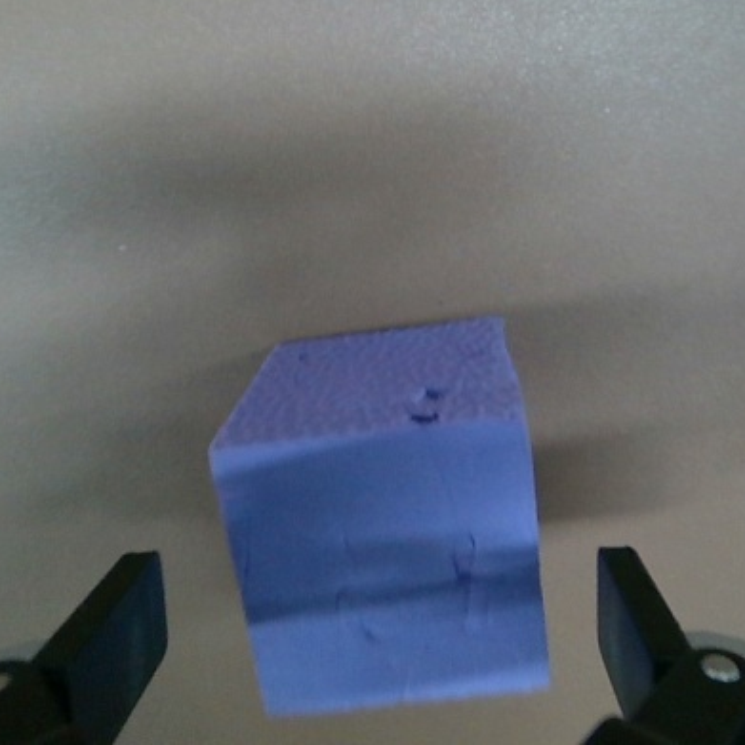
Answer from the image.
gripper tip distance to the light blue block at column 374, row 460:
4.1cm
